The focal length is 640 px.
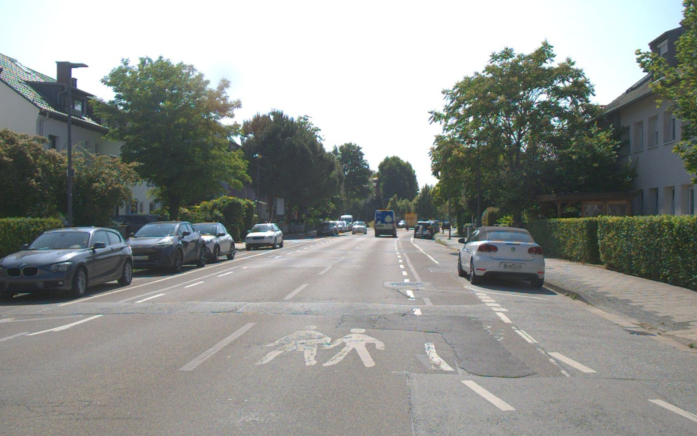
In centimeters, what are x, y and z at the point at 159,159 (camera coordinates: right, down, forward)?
(-1032, -303, 3491)

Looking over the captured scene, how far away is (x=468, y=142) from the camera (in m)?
35.9

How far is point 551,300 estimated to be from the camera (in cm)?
1258

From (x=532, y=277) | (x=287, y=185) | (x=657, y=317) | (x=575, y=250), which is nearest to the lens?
(x=657, y=317)

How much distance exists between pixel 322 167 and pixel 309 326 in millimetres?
61386

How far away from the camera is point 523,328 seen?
29.5ft

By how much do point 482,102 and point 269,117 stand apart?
128 ft

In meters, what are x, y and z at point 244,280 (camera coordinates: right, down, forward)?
(-2.70, 1.54, 16.56)

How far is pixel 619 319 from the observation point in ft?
34.7

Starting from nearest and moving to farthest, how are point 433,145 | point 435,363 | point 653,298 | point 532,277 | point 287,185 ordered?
point 435,363 → point 653,298 → point 532,277 → point 433,145 → point 287,185

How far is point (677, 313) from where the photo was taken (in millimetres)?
10919

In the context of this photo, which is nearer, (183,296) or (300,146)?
(183,296)

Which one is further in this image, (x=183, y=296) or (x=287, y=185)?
(x=287, y=185)

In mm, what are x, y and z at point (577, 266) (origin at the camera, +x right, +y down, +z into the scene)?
(7369, 1470, 20678)

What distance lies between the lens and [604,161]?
96.7ft

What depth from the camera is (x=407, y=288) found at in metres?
14.3

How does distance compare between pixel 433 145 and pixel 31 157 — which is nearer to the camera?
pixel 31 157

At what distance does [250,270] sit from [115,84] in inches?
797

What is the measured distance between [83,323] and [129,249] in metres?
6.68

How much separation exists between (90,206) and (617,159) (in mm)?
24745

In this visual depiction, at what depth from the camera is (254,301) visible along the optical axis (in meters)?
11.8

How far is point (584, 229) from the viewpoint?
21869mm

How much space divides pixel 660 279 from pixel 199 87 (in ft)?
89.7
